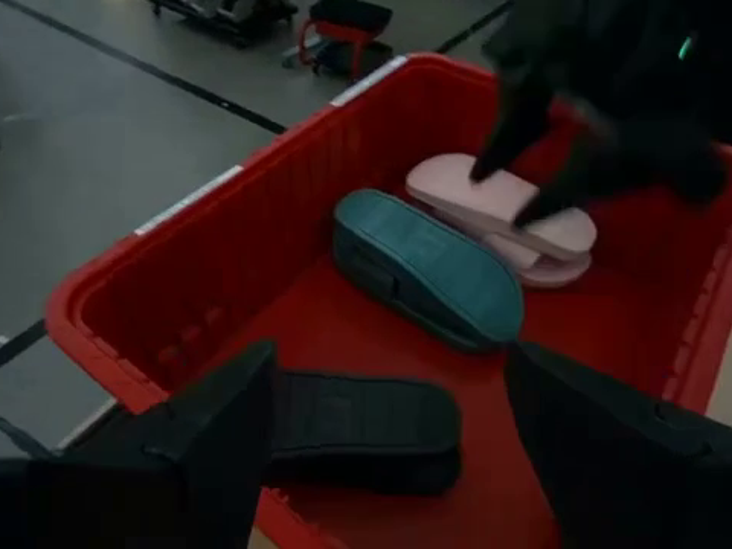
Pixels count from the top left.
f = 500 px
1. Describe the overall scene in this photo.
A dimly lit view looks down into a large red plastic bin holding rounded, elongated items in pink, teal and black. Dark gripper jaws reach in from the bottom, and another dark gripper-like shape hovers over the pink item. Behind the bin is a grey floor with dark lines and some wheeled equipment.
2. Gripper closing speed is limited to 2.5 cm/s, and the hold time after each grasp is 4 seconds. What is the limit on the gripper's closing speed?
2.5 cm/s
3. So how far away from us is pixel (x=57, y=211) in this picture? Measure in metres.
2.06
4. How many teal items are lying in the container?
One
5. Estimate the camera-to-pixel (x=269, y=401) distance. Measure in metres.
0.09
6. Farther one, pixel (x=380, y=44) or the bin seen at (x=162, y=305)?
pixel (x=380, y=44)
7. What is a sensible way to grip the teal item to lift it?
Gently across its narrow sides, near the middle
